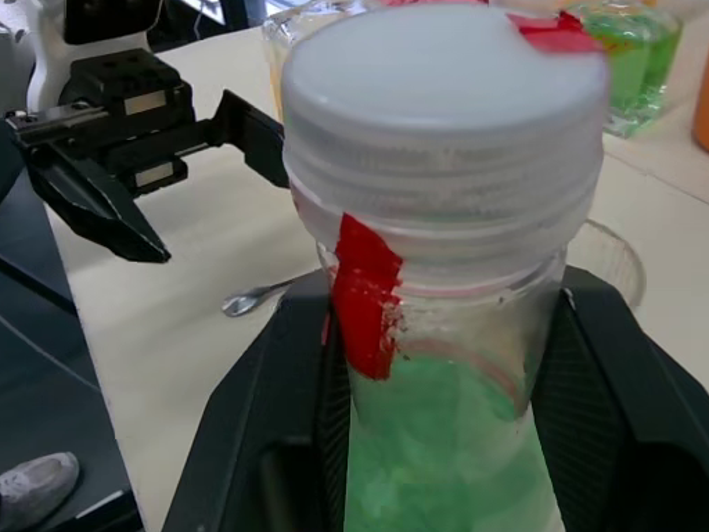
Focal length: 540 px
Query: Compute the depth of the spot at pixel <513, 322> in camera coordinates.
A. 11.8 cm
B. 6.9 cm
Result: B.
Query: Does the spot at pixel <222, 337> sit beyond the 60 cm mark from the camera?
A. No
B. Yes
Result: A.
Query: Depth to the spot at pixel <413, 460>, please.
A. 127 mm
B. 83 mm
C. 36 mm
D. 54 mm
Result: B.
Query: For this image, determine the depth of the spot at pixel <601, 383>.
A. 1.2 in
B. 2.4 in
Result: B.
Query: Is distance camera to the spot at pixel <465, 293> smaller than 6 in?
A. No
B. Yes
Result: B.
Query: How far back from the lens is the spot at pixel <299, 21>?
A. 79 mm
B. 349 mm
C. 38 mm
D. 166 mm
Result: B.
